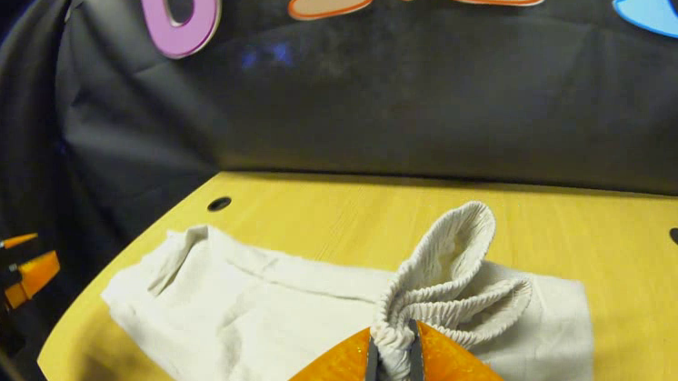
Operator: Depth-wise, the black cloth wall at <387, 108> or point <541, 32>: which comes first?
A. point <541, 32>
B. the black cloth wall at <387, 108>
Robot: A. point <541, 32>
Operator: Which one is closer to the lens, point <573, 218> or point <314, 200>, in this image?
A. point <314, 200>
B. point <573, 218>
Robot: B. point <573, 218>
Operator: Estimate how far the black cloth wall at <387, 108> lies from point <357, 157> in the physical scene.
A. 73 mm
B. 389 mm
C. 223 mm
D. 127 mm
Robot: D. 127 mm
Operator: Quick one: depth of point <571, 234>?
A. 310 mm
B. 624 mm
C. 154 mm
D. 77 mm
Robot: A. 310 mm
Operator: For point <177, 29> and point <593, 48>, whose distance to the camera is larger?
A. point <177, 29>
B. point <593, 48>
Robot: A. point <177, 29>
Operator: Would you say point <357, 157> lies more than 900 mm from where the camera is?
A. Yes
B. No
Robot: B. No
